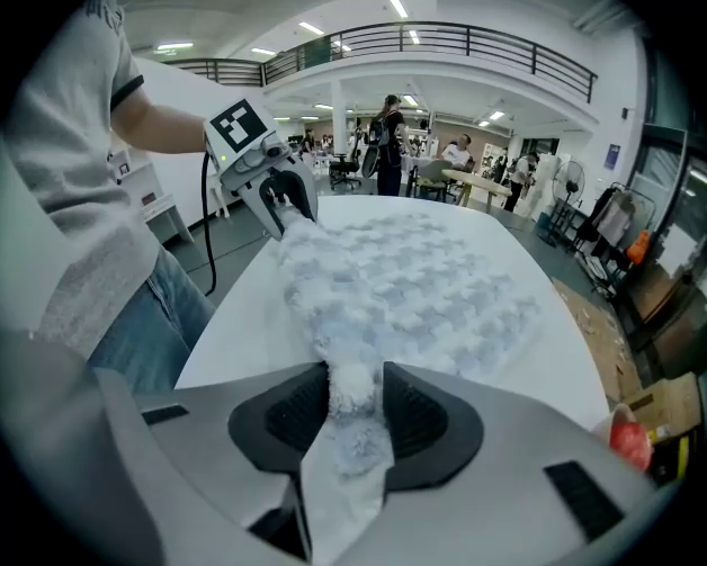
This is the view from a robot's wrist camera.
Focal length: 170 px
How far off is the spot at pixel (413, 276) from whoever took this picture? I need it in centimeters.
23.0 centimeters
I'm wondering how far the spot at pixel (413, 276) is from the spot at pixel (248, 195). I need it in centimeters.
25.1 centimeters
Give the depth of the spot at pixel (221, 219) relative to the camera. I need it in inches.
96.8 inches
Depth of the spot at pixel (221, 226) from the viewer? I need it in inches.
89.3 inches
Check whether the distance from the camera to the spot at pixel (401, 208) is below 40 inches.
yes
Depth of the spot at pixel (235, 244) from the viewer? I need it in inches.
73.7 inches
